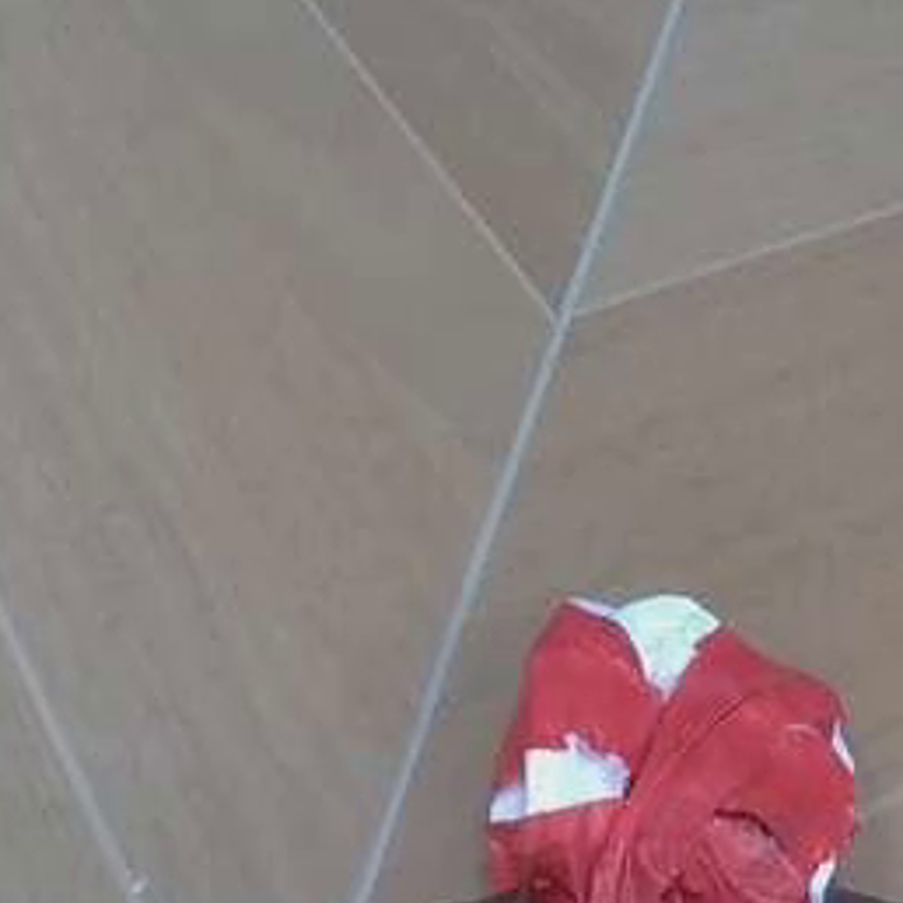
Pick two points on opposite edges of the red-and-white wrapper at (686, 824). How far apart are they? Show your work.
True span ~ 5.6 cm
Endpoints: (491, 824), (852, 824)
Span in the image = 852 - 491 = 361 px
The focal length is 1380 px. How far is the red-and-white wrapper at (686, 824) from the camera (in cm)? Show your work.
Depth = focal length * true span / span in the image = 1380 * 5.6 / 361 = 21.4 cm
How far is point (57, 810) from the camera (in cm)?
25.1
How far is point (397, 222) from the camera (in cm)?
35.1
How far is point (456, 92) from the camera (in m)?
0.386
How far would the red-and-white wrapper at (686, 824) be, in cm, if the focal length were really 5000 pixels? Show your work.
Depth = focal length * true span / span in the image = 5000 * 5.6 / 361 = 77.6 cm
